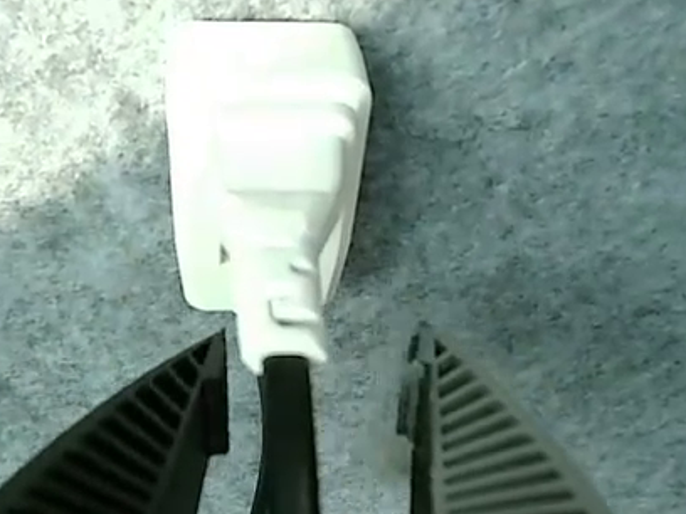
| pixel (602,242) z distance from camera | 16 cm |
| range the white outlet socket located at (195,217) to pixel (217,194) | 1 cm |
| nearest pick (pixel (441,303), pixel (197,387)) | pixel (197,387) |
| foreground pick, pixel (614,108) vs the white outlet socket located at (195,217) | the white outlet socket located at (195,217) |
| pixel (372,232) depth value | 15 cm |
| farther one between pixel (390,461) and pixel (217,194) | pixel (390,461) |
